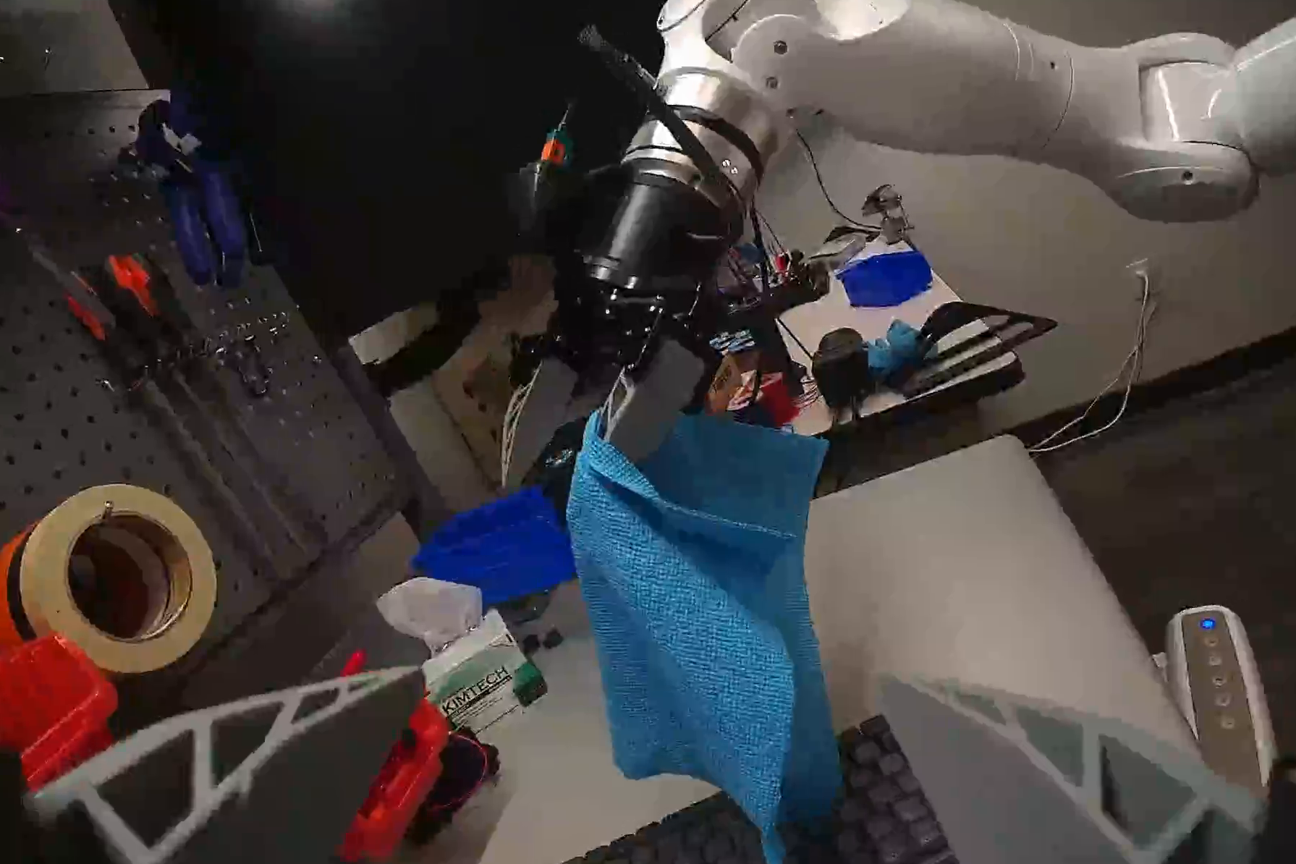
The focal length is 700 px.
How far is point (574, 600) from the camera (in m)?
0.86
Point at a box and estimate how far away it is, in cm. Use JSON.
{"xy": [483, 677], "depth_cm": 68.6}
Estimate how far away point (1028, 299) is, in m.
2.19
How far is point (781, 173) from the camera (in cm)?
215.0
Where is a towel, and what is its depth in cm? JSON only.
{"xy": [688, 538], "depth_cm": 31.4}
